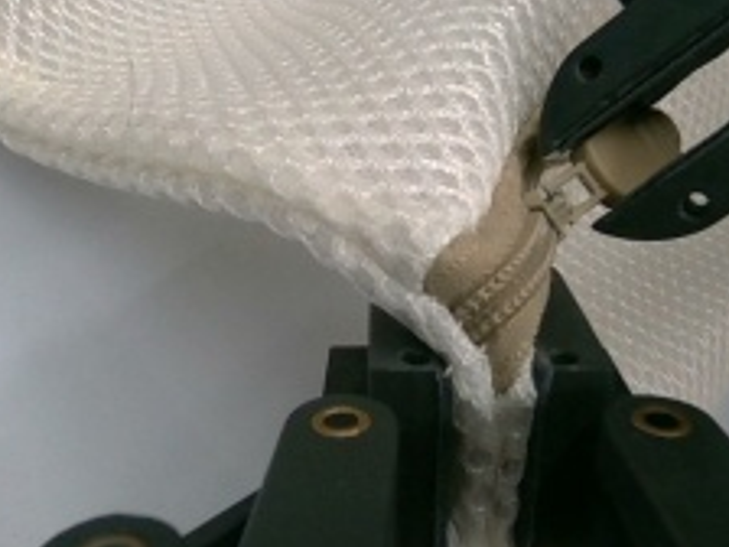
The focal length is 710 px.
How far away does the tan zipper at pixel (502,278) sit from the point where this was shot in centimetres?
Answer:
The depth is 7.7 centimeters.
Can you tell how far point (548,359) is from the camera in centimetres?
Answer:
About 7.4 centimeters.
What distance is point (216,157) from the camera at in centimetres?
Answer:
The depth is 7.9 centimeters.
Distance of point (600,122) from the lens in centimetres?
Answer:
8.0 centimeters, roughly.
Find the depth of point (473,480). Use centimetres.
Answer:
Point (473,480) sits about 7.9 centimeters away.
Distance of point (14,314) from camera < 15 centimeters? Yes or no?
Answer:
yes
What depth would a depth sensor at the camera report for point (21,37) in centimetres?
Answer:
The camera is 10.2 centimeters from point (21,37).
